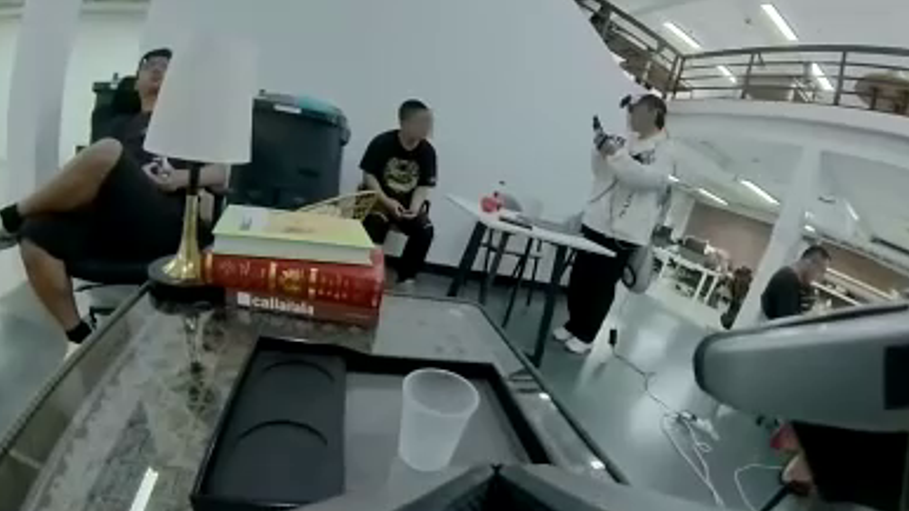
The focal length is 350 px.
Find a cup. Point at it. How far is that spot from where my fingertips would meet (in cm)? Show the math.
Where the fingertips would meet: pixel (506, 460), depth ≈ 11.0 cm
Cup: pixel (436, 420), depth ≈ 28.9 cm
Ahead = object depth - fingertip depth = 28.9 - 11.0 = 17.9 cm
Right of the fingertips ≈ -4.6 cm
Down from the fingertips ≈ 5.1 cm
Straight-line distance = √(ahead² + right² + down²) = √(17.9² + (-4.6)² + 5.1²) = 19.2 cm
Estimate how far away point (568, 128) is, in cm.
272.5
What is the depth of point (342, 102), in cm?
209.4
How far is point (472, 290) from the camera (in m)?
2.669
